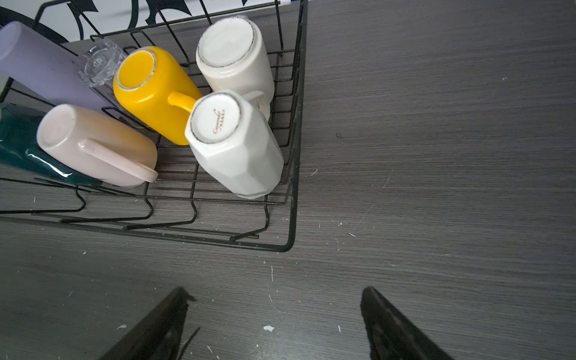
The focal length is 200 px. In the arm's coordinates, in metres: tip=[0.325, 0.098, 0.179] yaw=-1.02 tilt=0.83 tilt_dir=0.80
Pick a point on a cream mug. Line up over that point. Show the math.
Cream mug: at (85, 139)
Where the gripper would land: (308, 271)
Offset right in the picture ≈ -0.224 m
Offset up in the picture ≈ 0.132 m
Picture right, in the arm's axes = (cos(yaw), sin(yaw)) = (cos(-1.02), sin(-1.02)) = (0.523, -0.852)
Picture up, in the arm's axes = (-sin(yaw), cos(yaw)) = (0.852, 0.523)
Move = offset right × picture right + offset up × picture up = -0.224 × (0.523, -0.852) + 0.132 × (0.852, 0.523) = (-0.005, 0.260) m
Target = tip + move = (0.325, 0.098) + (-0.005, 0.260) = (0.320, 0.358) m
Distance to move = √((-0.005)² + 0.260²) = 0.260 m
Lined up before moving (within 0.02 m)? 0.260 ≥ 0.02, so no
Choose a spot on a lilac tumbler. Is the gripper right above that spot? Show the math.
Lilac tumbler: at (37, 63)
Where the gripper would land: (308, 271)
Offset right in the picture ≈ -0.313 m
Offset up in the picture ≈ 0.236 m
Picture right, in the arm's axes = (cos(yaw), sin(yaw)) = (cos(-1.02), sin(-1.02)) = (0.523, -0.852)
Picture up, in the arm's axes = (-sin(yaw), cos(yaw)) = (0.852, 0.523)
Move = offset right × picture right + offset up × picture up = -0.313 × (0.523, -0.852) + 0.236 × (0.852, 0.523) = (0.037, 0.390) m
Target = tip + move = (0.325, 0.098) + (0.037, 0.390) = (0.362, 0.488) m
Distance to move = √(0.037² + 0.390²) = 0.392 m
Lined up (within 0.02 m)? 0.392 ≥ 0.02, so no
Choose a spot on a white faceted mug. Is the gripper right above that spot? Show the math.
White faceted mug: at (231, 138)
Where the gripper would land: (308, 271)
Offset right in the picture ≈ -0.041 m
Offset up in the picture ≈ 0.099 m
Picture right, in the arm's axes = (cos(yaw), sin(yaw)) = (cos(-1.02), sin(-1.02)) = (0.523, -0.852)
Picture up, in the arm's axes = (-sin(yaw), cos(yaw)) = (0.852, 0.523)
Move = offset right × picture right + offset up × picture up = -0.041 × (0.523, -0.852) + 0.099 × (0.852, 0.523) = (0.063, 0.087) m
Target = tip + move = (0.325, 0.098) + (0.063, 0.087) = (0.388, 0.185) m
Distance to move = √(0.063² + 0.087²) = 0.107 m
Lined up (within 0.02 m)? 0.107 ≥ 0.02, so no
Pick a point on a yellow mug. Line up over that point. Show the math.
Yellow mug: at (153, 84)
Where the gripper would land: (308, 271)
Offset right in the picture ≈ -0.142 m
Offset up in the picture ≈ 0.181 m
Picture right, in the arm's axes = (cos(yaw), sin(yaw)) = (cos(-1.02), sin(-1.02)) = (0.523, -0.852)
Picture up, in the arm's axes = (-sin(yaw), cos(yaw)) = (0.852, 0.523)
Move = offset right × picture right + offset up × picture up = -0.142 × (0.523, -0.852) + 0.181 × (0.852, 0.523) = (0.080, 0.216) m
Target = tip + move = (0.325, 0.098) + (0.080, 0.216) = (0.405, 0.314) m
Distance to move = √(0.080² + 0.216²) = 0.230 m
Lined up before moving (within 0.02 m)? 0.230 ≥ 0.02, so no
